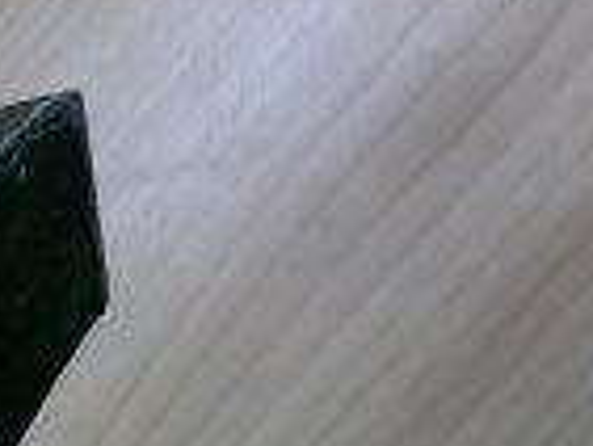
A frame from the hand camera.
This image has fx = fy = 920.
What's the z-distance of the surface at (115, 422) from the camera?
193mm from the camera.
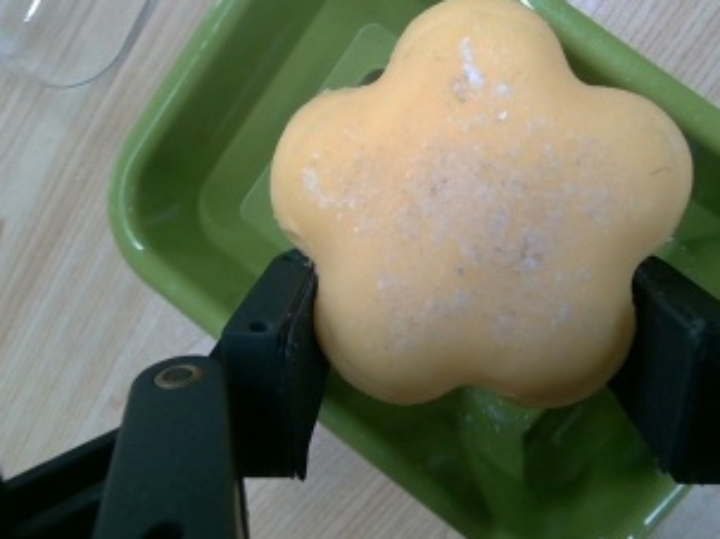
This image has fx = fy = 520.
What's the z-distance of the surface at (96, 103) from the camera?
151mm from the camera.
